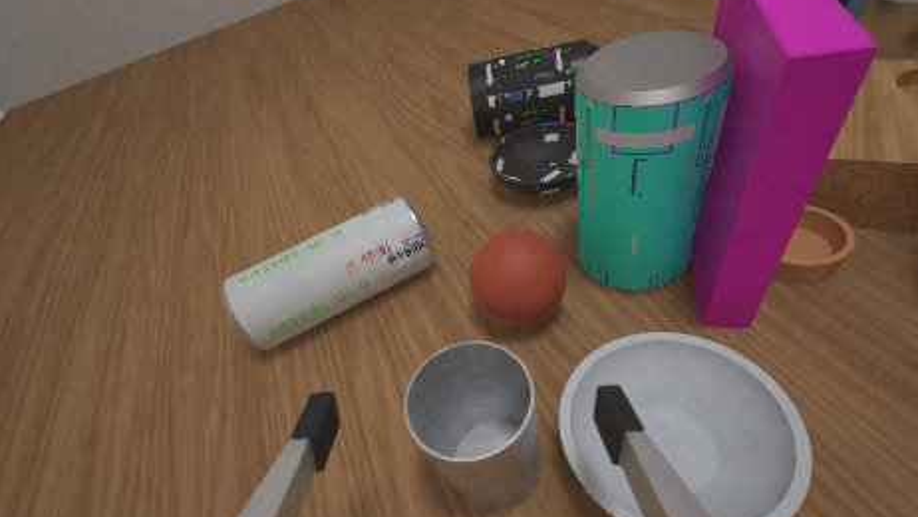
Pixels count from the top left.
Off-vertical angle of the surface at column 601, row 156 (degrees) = 0
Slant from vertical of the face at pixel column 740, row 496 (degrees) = 47
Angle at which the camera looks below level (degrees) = 42
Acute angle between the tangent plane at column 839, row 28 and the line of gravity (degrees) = 90
